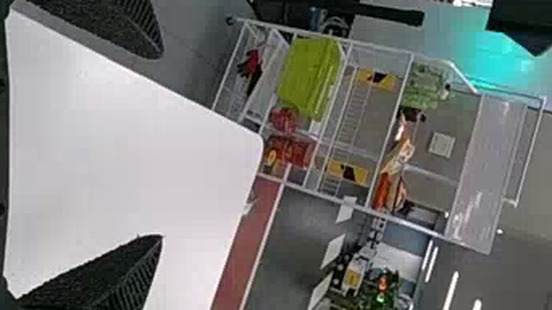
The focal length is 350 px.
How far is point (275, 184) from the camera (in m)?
3.068
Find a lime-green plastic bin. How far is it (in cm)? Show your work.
Position in the image: (309, 76)
Endpoints: (296, 108), (323, 37)
Size in pixels = √((323 − 296)² + (108 − 37)²) = 76 px
Physical size ≈ 34.8 cm
Distance from the camera = focal length × physical size / size in pixels = 350 × 34.8 / 76 = 160.3 cm
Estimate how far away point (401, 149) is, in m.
1.412
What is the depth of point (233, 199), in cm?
55.6
